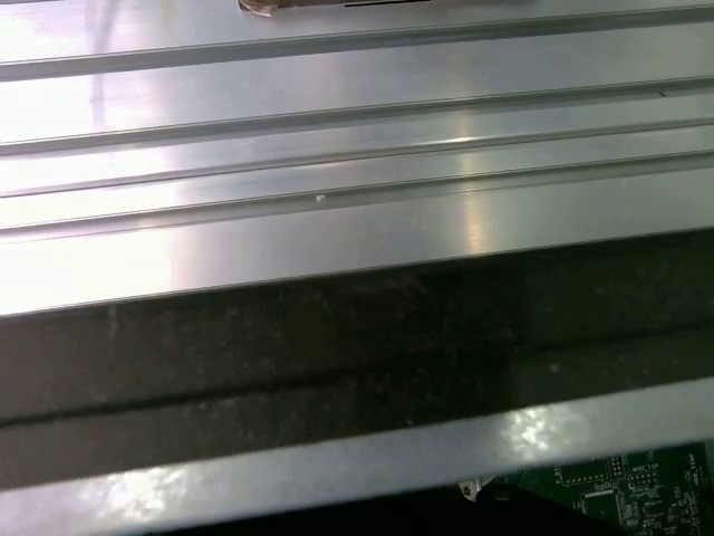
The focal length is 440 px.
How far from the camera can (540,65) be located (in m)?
0.231

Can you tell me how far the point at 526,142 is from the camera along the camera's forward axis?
230 mm

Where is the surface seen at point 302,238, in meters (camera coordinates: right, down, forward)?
(-0.026, -0.018, 0.220)

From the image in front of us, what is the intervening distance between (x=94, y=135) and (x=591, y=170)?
253mm

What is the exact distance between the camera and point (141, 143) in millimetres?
214

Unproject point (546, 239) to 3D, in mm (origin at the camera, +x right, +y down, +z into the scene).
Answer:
(99, -18, 229)

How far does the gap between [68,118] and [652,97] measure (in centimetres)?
30.2

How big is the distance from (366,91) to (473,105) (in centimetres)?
5.6

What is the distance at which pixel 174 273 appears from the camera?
215 mm

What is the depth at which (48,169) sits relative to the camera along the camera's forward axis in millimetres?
212

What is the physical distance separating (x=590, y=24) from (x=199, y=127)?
0.700 ft

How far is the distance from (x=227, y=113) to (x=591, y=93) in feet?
0.627

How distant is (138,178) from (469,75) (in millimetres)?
174

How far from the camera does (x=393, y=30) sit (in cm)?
22.6

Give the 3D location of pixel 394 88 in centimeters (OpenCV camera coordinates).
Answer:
(2.0, -9.4, 22.4)

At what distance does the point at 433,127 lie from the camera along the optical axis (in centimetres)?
22.6

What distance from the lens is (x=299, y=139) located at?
0.722 feet

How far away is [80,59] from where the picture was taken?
0.705 ft
